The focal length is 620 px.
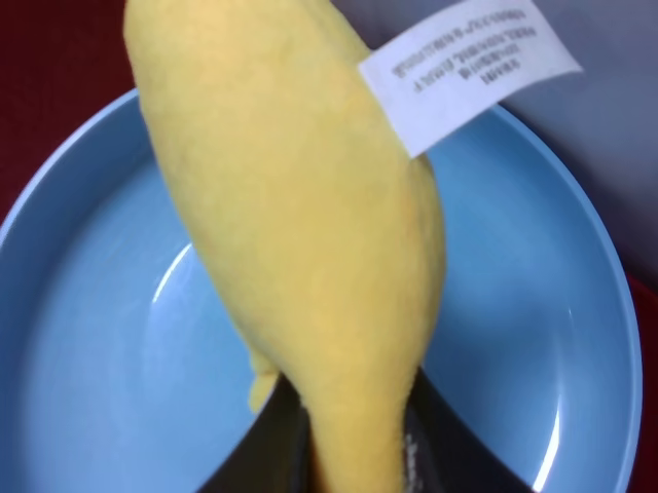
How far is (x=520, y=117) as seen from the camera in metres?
0.227

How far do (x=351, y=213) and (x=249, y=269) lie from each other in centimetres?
1.7

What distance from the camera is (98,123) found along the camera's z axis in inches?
8.40

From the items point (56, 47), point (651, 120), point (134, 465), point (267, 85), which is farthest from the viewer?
point (56, 47)

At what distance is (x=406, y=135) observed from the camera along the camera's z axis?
9.5cm

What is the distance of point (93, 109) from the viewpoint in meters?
0.254

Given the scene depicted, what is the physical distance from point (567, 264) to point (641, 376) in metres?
0.045

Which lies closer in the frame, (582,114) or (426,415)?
(426,415)

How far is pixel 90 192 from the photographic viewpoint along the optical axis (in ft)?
0.728

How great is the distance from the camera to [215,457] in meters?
0.219

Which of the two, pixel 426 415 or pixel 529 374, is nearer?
pixel 426 415

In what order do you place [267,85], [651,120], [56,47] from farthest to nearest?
1. [56,47]
2. [651,120]
3. [267,85]

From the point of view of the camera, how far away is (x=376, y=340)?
8.9 cm

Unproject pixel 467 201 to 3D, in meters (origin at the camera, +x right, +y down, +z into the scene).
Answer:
(0.055, -0.019, 0.241)

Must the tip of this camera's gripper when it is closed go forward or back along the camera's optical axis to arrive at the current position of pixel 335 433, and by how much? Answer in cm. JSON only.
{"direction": "back", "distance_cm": 2.9}

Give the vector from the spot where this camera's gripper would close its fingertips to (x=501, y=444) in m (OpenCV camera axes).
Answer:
(0.057, 0.037, 0.099)

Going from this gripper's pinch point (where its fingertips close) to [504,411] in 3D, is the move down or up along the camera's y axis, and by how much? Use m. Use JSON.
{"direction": "down", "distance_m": 0.027}

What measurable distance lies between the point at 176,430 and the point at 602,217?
0.591 ft

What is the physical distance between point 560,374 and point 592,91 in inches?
3.81

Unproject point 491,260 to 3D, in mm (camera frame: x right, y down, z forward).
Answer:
(63, 4, 237)

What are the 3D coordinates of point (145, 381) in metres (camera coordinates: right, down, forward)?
(-0.065, 0.047, 0.224)

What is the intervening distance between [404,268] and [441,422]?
0.027 m

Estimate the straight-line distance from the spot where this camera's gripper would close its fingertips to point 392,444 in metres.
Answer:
0.028

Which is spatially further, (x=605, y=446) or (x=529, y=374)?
(x=529, y=374)

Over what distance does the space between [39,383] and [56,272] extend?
38 millimetres

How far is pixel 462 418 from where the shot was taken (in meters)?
0.222

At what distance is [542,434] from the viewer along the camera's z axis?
0.216m
